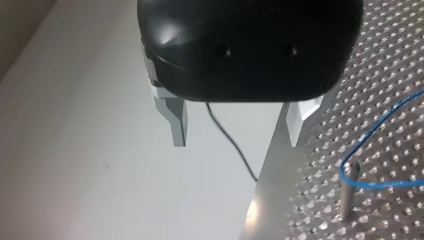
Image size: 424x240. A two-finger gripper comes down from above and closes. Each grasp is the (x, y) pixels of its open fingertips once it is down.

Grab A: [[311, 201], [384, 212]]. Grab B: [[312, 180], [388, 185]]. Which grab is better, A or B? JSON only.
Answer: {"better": "B", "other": "misses"}

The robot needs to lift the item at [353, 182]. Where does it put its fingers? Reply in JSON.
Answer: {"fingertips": [[326, 174], [373, 182]]}

